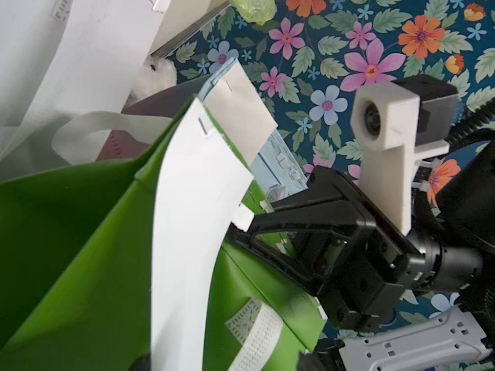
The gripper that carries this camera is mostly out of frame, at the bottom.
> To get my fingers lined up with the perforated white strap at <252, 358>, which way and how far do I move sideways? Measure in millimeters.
Right 13 millimeters.
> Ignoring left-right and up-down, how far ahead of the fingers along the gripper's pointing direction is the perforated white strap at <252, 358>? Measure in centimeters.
7.3 centimeters.
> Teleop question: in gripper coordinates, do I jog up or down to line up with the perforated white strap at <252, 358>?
Down.
